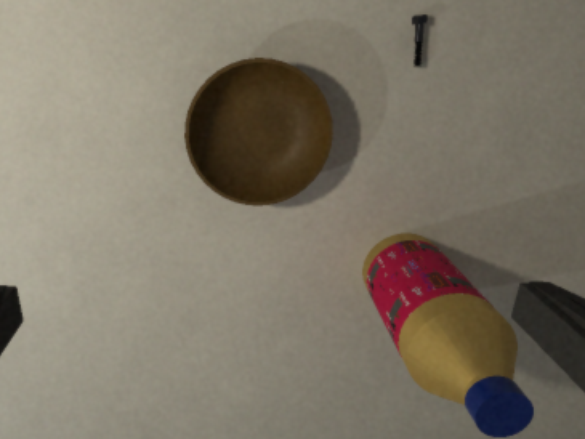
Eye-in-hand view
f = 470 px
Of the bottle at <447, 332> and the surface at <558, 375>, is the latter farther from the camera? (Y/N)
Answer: Y
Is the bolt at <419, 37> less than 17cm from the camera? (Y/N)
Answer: N
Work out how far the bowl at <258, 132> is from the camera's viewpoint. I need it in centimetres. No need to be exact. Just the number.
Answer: 37
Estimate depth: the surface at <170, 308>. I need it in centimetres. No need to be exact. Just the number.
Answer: 42
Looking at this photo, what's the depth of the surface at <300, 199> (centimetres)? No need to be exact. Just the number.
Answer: 39
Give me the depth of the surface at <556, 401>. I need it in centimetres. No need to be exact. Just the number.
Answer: 49
